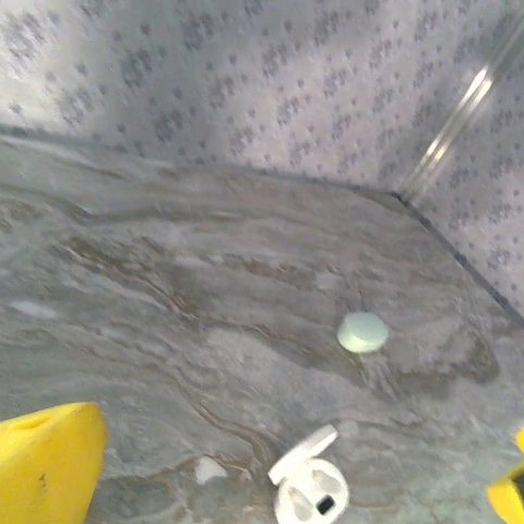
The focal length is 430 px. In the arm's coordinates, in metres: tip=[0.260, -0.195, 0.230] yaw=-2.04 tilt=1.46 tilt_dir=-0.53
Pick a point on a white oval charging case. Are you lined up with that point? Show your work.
White oval charging case: at (312, 488)
Spot straight below the gripper: below the picture
Error right in the picture ≈ 0.097 m
Error up in the picture ≈ 0.107 m
Picture right, in the arm's axes = (cos(yaw), sin(yaw)) = (cos(-2.04), sin(-2.04)) = (-0.452, -0.892)
Picture up, in the arm's axes = (-sin(yaw), cos(yaw)) = (0.892, -0.452)
Move = error right * picture right + error up * picture up = 0.097 * (-0.452, -0.892) + 0.107 * (0.892, -0.452) = (0.052, -0.135) m
Target = tip + move = (0.260, -0.195) + (0.052, -0.135) = (0.312, -0.330) m
Distance to move = sqrt(0.052^2 + (-0.135)^2) = 0.145 m
Lined up (within 0.02 m)? 0.145 >= 0.02, so no
